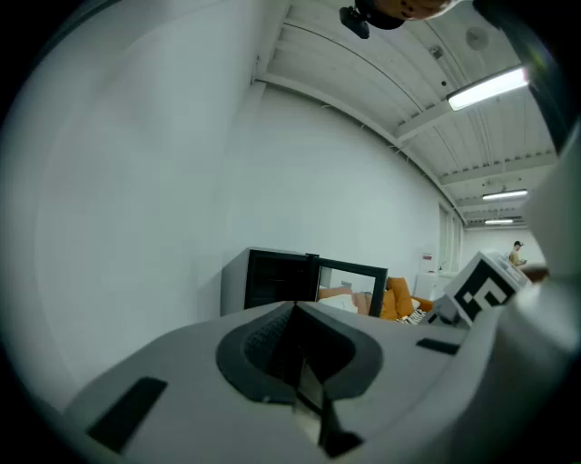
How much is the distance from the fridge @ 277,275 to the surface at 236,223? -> about 50.9 cm
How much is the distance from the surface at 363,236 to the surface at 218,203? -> about 147.5 cm
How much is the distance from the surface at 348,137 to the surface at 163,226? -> about 200.9 cm
